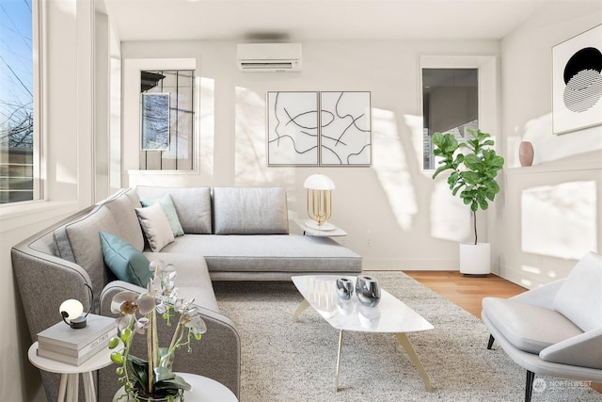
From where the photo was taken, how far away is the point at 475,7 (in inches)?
148

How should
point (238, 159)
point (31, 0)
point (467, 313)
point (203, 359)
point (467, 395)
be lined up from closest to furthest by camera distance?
point (203, 359), point (467, 395), point (31, 0), point (467, 313), point (238, 159)

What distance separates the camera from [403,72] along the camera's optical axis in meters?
4.53

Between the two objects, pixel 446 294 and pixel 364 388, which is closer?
pixel 364 388

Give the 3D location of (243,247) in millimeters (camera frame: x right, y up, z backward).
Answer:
(-481, -384, -3219)

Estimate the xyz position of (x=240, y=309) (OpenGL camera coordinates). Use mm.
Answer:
(-461, -822, -2938)

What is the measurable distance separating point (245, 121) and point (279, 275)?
2.09 metres

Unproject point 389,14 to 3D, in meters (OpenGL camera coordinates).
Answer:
(0.90, 1.88, -3.90)

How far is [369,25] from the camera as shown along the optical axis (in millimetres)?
4152

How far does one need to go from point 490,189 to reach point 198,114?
3.31 m

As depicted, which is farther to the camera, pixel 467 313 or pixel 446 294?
pixel 446 294

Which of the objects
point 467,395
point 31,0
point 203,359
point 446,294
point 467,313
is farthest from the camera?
point 446,294

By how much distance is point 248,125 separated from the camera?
14.7ft

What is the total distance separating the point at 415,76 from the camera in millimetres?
4531

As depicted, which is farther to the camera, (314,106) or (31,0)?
(314,106)

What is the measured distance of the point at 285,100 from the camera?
176 inches

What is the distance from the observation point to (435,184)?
4.54m

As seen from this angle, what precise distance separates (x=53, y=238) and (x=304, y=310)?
1.63 meters

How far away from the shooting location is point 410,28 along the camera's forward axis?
13.9 feet

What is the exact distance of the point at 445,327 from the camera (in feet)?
8.50

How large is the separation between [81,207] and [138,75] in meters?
2.70

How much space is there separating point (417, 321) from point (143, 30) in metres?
4.05

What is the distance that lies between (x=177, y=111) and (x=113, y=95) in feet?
2.40
